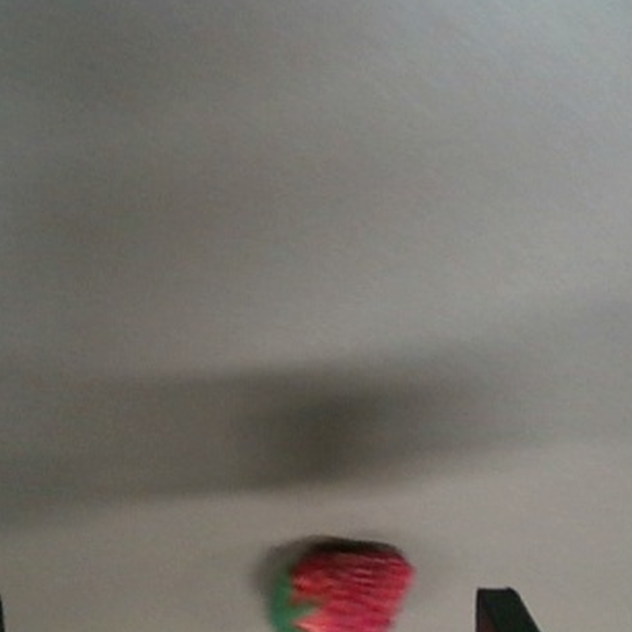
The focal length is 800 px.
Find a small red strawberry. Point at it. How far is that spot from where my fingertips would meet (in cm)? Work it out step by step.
Where the fingertips would meet: at (241, 604), depth ≈ 16.4 cm
Small red strawberry: at (337, 599), depth ≈ 20.4 cm
Ahead = object depth - fingertip depth = 20.4 - 16.4 = 4.0 cm
Right of the fingertips ≈ 2.2 cm
Down from the fingertips ≈ 1.4 cm
Straight-line distance = √(ahead² + right² + down²) = √(4.0² + 2.2² + 1.4²) = 4.8 cm
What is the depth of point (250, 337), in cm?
19.2
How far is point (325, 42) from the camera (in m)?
0.163
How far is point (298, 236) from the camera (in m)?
0.182
